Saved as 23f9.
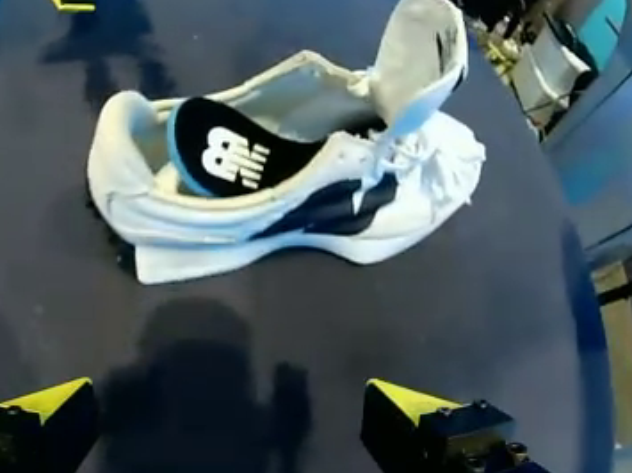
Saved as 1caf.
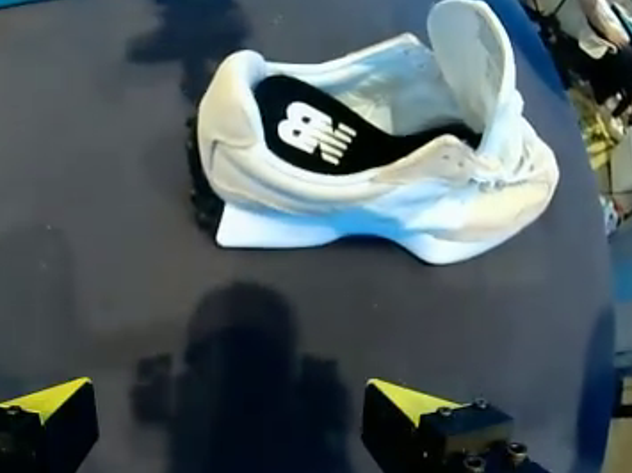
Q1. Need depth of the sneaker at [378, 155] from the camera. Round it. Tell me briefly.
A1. The sneaker at [378, 155] sits about 24 cm away.

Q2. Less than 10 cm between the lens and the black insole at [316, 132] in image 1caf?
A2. no

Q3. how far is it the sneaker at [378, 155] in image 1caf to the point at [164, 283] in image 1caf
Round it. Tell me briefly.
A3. It comes to 16 cm.

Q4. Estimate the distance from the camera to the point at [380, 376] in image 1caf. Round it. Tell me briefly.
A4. That's 24 cm.

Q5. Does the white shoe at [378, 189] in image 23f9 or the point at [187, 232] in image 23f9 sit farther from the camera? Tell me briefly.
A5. The white shoe at [378, 189] in image 23f9 is more distant.

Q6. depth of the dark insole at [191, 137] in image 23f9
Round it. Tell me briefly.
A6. 17 cm.

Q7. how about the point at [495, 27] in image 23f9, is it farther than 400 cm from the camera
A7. no

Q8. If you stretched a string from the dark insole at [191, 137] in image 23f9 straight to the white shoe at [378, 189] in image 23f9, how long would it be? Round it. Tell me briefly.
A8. Looks like 11 cm.

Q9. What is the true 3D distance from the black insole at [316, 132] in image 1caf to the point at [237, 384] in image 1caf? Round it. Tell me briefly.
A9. I'd say 16 cm.

